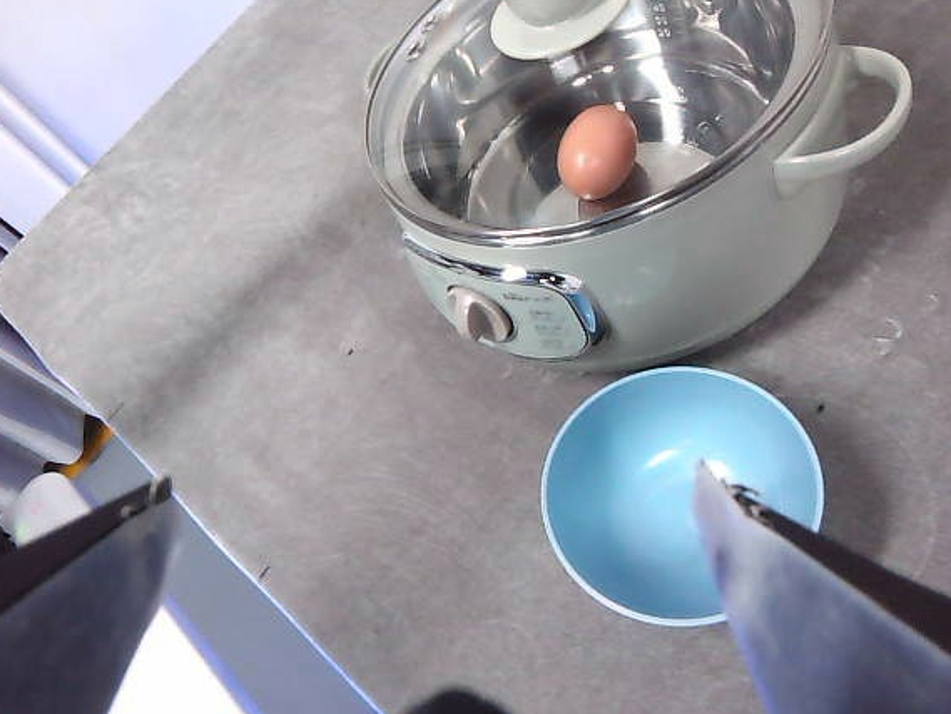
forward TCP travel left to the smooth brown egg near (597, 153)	314 mm
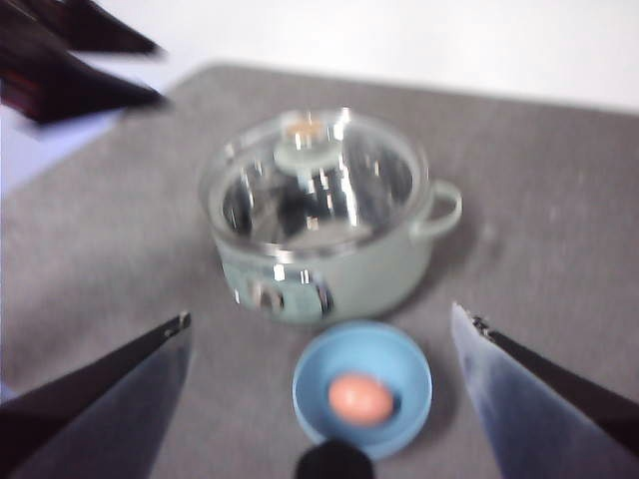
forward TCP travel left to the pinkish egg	203 mm
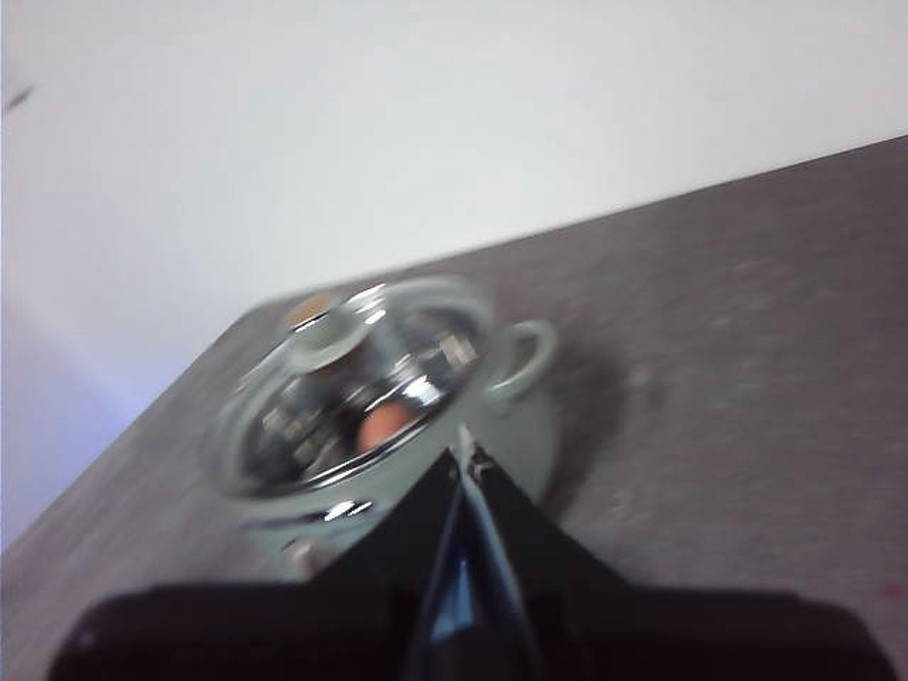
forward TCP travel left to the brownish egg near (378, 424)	320 mm
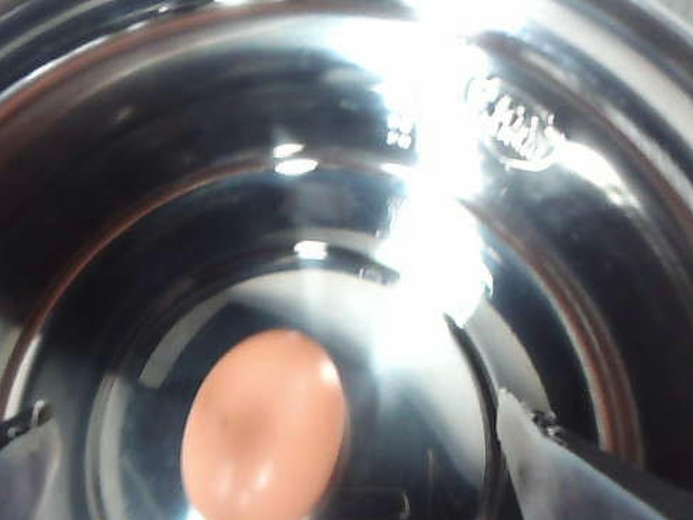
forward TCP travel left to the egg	31 mm
